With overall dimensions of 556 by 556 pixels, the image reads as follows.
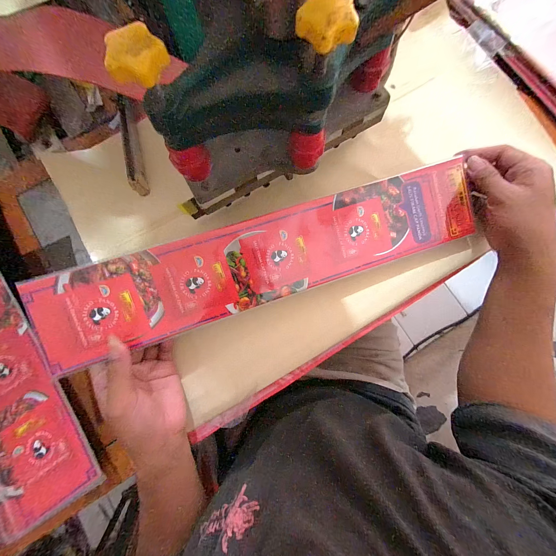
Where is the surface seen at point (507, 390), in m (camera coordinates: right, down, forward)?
(0.298, 0.147, 0.308)

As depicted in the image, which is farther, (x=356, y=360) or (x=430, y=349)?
(x=430, y=349)

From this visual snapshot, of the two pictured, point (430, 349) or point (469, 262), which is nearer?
point (469, 262)

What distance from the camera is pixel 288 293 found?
0.30 m

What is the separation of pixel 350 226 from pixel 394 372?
34.7 cm

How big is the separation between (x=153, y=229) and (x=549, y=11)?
2.415 feet

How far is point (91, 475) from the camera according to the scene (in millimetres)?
268

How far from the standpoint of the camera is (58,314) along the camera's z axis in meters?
0.26

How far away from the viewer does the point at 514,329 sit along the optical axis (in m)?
0.31

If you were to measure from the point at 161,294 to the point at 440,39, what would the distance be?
0.57m

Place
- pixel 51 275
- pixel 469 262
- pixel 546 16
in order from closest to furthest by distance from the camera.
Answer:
1. pixel 51 275
2. pixel 469 262
3. pixel 546 16

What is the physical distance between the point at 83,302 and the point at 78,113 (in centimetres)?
33.1

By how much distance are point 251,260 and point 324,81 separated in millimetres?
198

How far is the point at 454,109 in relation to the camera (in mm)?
382

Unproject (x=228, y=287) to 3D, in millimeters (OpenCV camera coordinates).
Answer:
(-60, 12, 291)

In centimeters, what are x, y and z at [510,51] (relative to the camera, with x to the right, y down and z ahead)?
(36.4, -35.5, 37.2)

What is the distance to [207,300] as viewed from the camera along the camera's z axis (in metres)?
0.29

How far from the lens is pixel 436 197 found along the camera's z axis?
0.32m

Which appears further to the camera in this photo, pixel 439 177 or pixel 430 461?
pixel 439 177

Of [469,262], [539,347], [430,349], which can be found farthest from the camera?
[430,349]

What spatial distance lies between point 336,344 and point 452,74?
46.8cm

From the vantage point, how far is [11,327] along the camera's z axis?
0.30 metres

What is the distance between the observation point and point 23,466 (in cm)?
27.4
